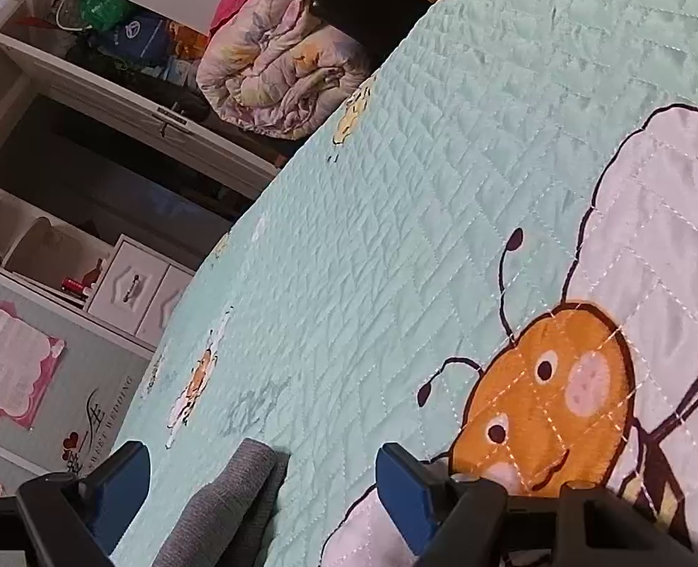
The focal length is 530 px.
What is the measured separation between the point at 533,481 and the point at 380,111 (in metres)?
0.338

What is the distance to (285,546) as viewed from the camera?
205 mm

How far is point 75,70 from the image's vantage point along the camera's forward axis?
2.094m

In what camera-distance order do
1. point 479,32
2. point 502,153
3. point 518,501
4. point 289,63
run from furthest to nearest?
point 289,63
point 479,32
point 502,153
point 518,501

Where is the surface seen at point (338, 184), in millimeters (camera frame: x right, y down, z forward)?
(-7, -79, 414)

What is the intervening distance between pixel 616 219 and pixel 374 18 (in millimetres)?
1078

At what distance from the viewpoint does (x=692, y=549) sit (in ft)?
0.225

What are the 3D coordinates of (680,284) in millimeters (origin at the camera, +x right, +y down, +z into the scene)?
(72, -1, 97)

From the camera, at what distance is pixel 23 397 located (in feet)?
6.146

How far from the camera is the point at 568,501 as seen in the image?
0.268 ft

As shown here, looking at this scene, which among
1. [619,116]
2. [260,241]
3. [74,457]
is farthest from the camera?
[74,457]

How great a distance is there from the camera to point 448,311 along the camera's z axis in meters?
0.181

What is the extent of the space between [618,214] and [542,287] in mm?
30

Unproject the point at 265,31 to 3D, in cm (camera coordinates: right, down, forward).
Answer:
(-18.0, -60.8, 114.9)

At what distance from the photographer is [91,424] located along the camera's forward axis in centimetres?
198.3

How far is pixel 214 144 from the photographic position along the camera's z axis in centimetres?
237.6

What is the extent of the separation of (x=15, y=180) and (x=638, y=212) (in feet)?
10.957

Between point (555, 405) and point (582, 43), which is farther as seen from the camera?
point (582, 43)

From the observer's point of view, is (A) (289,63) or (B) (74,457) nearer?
(A) (289,63)

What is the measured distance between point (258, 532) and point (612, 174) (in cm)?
21.2

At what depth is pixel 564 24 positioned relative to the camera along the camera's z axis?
0.184 meters

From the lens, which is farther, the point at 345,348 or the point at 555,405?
the point at 345,348

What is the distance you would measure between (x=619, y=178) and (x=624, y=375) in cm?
5.6
